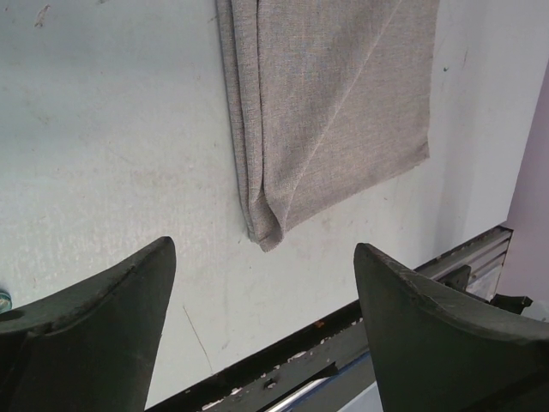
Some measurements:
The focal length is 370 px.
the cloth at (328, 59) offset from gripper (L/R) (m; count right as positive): 0.048
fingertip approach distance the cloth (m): 0.181
